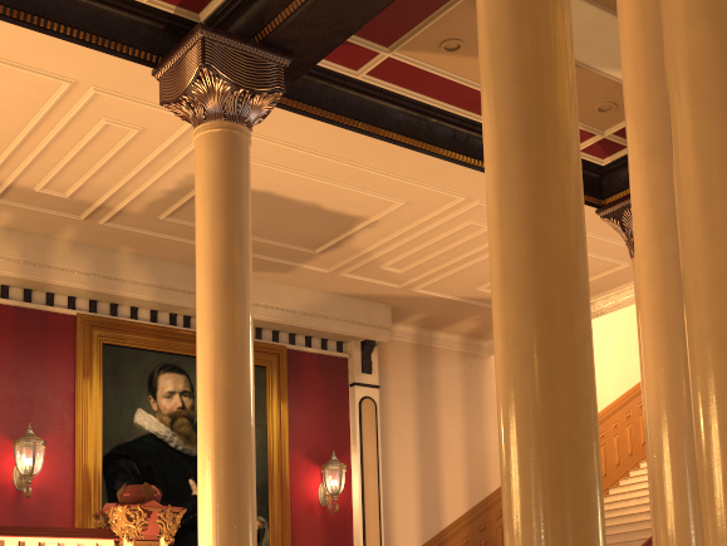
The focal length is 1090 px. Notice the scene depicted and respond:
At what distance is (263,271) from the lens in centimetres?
1236

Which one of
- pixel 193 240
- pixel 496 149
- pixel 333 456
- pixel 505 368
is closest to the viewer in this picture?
pixel 505 368

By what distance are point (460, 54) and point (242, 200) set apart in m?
2.06

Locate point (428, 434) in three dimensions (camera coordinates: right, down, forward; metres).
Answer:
(0.87, 2.11, 14.21)

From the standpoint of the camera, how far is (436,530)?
1380cm

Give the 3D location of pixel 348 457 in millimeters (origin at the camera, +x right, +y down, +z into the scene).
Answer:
(-168, 2207, 13041)

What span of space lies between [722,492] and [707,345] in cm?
43

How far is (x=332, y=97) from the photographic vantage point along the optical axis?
835 centimetres

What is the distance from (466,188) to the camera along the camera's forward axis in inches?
414

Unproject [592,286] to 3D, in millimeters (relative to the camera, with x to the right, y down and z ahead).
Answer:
(2745, 169, 13273)

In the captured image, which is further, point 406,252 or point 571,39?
point 406,252

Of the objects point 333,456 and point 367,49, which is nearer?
point 367,49

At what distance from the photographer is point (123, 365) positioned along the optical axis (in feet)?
38.2

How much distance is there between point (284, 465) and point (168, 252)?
2712mm

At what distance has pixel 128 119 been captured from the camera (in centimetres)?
908

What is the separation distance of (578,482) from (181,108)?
15.1ft

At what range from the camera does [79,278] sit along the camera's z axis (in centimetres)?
1130

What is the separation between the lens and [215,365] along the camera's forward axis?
6651 mm

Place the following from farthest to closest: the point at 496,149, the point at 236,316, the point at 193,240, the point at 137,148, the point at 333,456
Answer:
1. the point at 333,456
2. the point at 193,240
3. the point at 137,148
4. the point at 236,316
5. the point at 496,149

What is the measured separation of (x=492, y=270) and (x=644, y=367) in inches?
34.7

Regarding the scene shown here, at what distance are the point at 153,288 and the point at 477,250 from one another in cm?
345

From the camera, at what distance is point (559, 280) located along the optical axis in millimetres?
3785

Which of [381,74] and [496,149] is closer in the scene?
[496,149]
